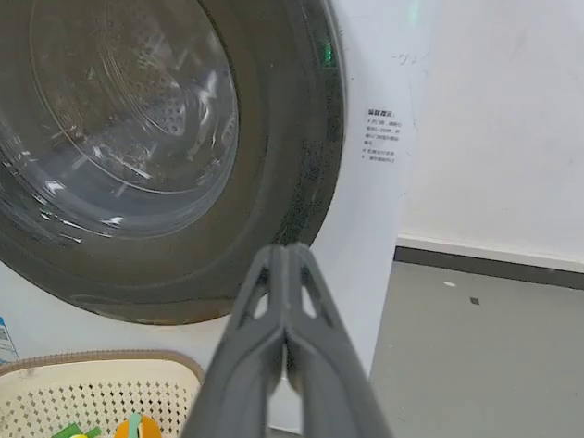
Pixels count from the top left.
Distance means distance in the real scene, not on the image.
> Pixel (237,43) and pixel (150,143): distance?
19.6 cm
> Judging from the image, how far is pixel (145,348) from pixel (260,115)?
38.4 cm
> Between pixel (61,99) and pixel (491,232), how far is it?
85.1 cm
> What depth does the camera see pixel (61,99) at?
50.5 cm
